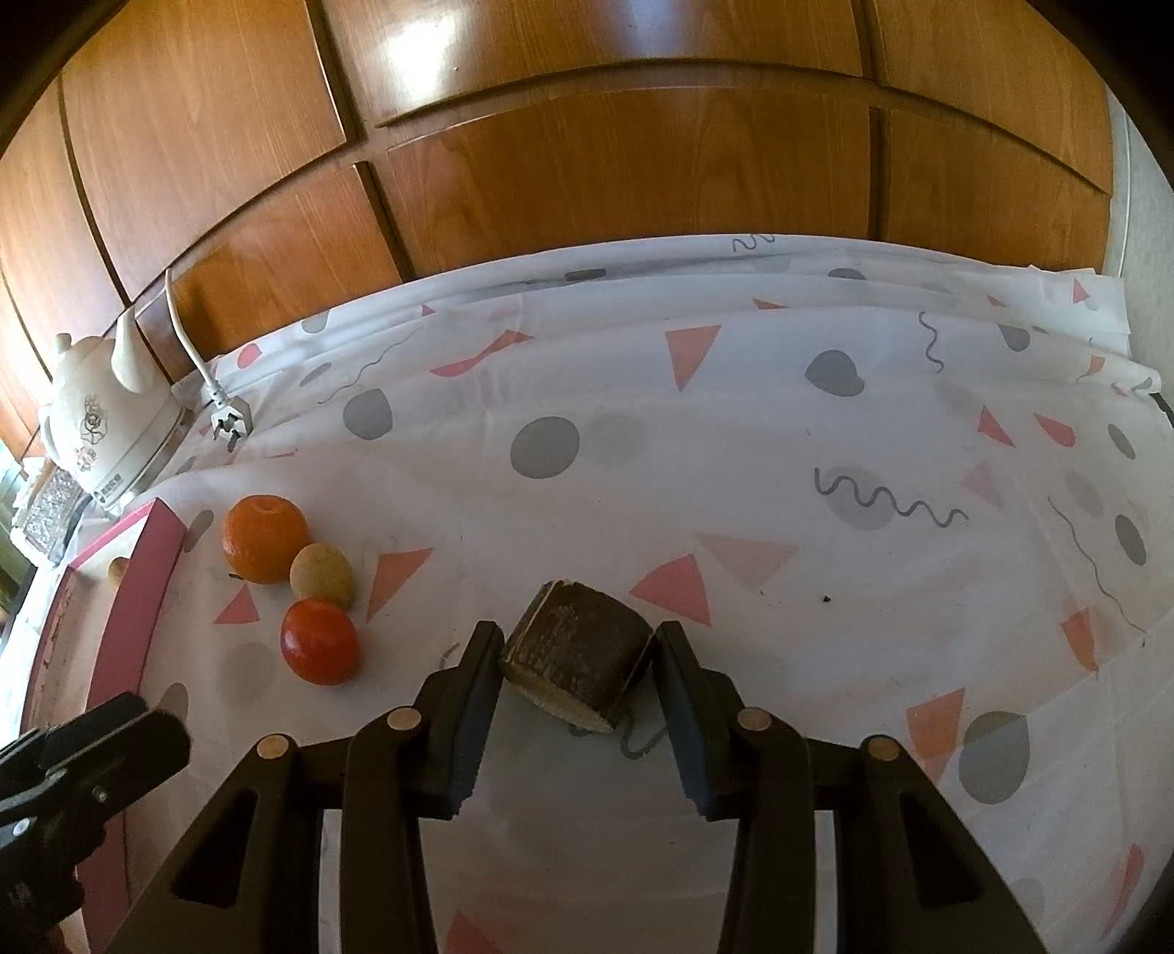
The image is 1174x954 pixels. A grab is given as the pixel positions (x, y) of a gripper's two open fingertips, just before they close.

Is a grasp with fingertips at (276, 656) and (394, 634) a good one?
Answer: Yes

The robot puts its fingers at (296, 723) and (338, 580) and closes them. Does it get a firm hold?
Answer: No

